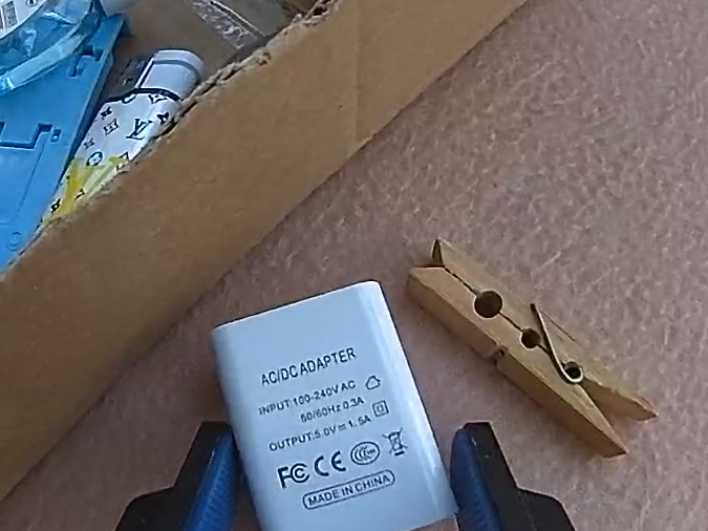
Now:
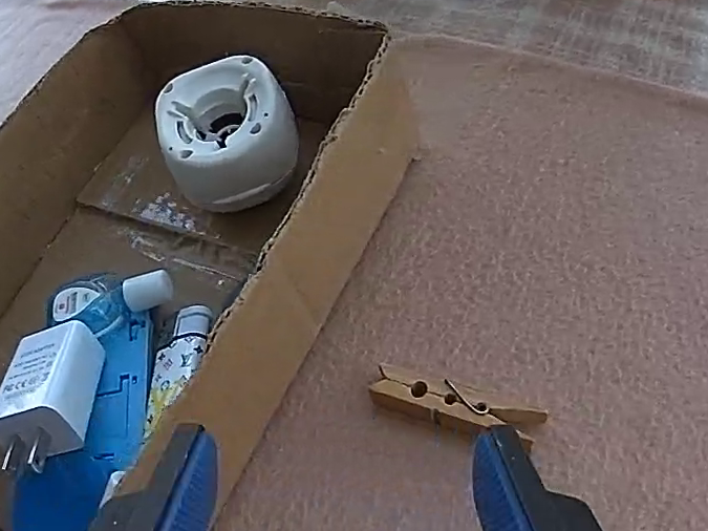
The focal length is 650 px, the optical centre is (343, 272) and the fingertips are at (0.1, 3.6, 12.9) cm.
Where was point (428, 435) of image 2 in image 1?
[470, 373]
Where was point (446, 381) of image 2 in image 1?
[530, 306]
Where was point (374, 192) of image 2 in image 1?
out of view
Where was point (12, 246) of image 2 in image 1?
out of view
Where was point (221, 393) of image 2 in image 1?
[178, 197]
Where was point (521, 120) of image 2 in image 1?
out of view
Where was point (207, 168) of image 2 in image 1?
out of view
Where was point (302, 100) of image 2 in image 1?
out of view
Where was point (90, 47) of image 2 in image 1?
out of view
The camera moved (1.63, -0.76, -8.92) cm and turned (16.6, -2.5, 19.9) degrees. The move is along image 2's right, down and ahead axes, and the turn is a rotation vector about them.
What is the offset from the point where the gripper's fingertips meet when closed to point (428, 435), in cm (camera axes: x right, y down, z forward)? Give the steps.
Match in image 1: (470, 373)
Lens distortion: small
Corrected for the turn = (470, 373) rotated by (-16.6, 2.5, -19.9) degrees = (575, 517)
Parallax in x = 575 - 428 = 147 px
Pixels from centre = 575 - 343 = 232 px
Depth = (focal length * move right - pixels from centre * move ahead) / parallax = (650 * 1.63 - 232 * (-8.92)) / 147 = (1059.5 - (-2069.44)) / 147 = 3128.94 / 147 = 21.3 cm
Right of the camera ~ 2.8 cm
Down from the camera ~ 5.5 cm
Offset = (right, down, depth) - fingertips = (2.8, 5.5, 21.3) - (0.1, 3.6, 12.9) = (2.7, 1.9, 8.4) cm
Between the fingers? no
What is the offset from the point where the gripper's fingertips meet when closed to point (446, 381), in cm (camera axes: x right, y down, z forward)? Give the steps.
Match in image 1: (530, 306)
Lens distortion: small
Corrected for the turn = (530, 306) rotated by (-16.6, 2.5, -19.9) degrees = (604, 424)
Parallax in x = 604 - 446 = 158 px
Pixels from centre = 604 - 343 = 261 px
Depth = (focal length * move right - pixels from centre * move ahead) / parallax = (650 * 1.63 - 261 * (-8.92)) / 158 = (1059.5 - (-2328.12)) / 158 = 3387.62 / 158 = 21.4 cm
Right of the camera = (x - centre x) * depth / focal length = (446 - 343) * 21.4 / 650 = 3.4 cm
Down from the camera = (y - centre y) * depth / focal length = (381 - 272) * 21.4 / 650 = 3.6 cm
Offset = (right, down, depth) - fingertips = (3.4, 3.6, 21.4) - (0.1, 3.6, 12.9) = (3.3, 0.0, 8.5) cm
Between the fingers? no
